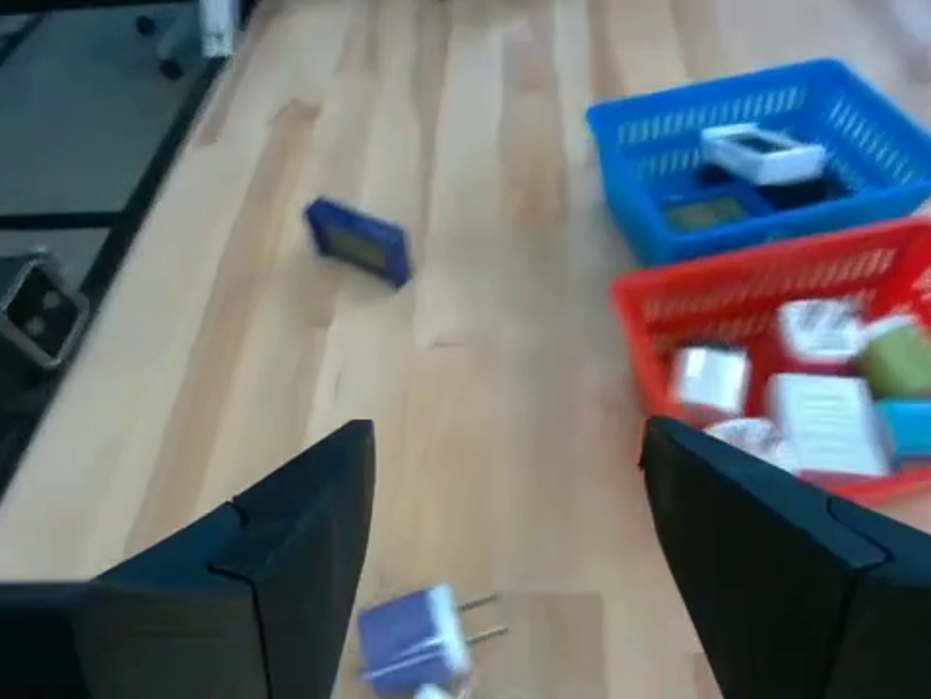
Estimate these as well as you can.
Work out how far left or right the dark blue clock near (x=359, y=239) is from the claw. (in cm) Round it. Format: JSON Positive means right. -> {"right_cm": -7}
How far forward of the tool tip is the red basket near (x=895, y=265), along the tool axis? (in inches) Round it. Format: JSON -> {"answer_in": 8}
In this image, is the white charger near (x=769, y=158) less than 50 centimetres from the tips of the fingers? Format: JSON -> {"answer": true}
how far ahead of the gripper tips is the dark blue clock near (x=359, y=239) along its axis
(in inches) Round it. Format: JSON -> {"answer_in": 10}
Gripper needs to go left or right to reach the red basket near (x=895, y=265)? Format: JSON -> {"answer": "right"}
